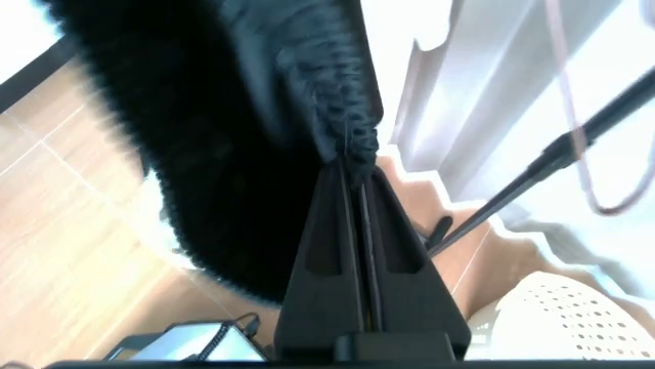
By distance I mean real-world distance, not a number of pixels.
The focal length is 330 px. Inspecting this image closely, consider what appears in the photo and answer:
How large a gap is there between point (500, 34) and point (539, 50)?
78 mm

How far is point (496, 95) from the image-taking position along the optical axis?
0.776m

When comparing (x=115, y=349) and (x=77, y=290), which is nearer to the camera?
(x=115, y=349)

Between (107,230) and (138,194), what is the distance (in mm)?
164

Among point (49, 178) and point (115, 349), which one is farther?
point (49, 178)

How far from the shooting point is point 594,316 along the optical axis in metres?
0.831

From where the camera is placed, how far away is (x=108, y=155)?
1347mm

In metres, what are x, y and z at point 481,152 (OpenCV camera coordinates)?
(0.450, -0.079, 0.941)

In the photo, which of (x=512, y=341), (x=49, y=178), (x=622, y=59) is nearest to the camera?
(x=622, y=59)

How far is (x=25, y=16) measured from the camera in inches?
50.44

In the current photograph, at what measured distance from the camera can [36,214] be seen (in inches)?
47.99

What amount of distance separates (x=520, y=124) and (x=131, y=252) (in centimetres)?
127.5

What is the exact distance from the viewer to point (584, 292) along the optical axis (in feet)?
2.596

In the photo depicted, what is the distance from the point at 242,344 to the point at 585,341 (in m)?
0.929

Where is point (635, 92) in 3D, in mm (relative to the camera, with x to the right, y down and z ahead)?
(273, -76, 288)

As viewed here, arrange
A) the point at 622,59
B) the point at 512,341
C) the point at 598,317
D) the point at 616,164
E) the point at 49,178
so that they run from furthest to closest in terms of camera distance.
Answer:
the point at 49,178, the point at 512,341, the point at 598,317, the point at 616,164, the point at 622,59

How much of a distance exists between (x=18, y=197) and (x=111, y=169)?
326 mm

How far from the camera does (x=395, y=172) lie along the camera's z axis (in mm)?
1234

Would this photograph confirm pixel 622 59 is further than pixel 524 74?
No

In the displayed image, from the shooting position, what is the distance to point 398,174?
4.043ft

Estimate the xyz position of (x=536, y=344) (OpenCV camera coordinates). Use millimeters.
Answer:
(650, 501, 995)

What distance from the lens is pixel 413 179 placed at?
122.6 cm

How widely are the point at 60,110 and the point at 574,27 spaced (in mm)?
1757
